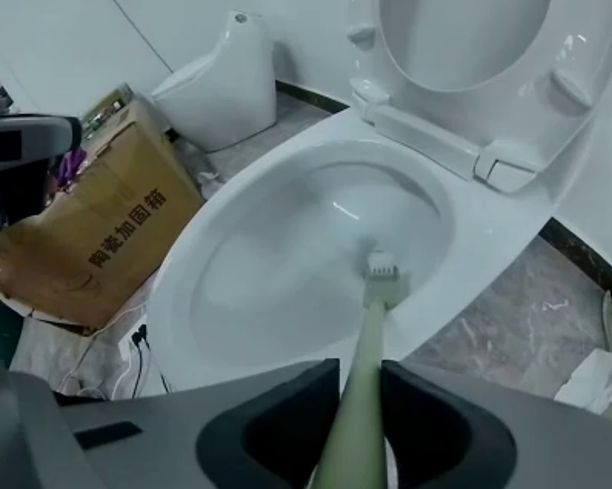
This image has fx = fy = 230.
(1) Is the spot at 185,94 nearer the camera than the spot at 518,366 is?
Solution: no
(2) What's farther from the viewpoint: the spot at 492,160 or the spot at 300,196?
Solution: the spot at 300,196
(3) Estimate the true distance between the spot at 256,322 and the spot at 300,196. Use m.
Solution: approximately 0.226 m
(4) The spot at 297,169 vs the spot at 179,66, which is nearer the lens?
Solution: the spot at 297,169
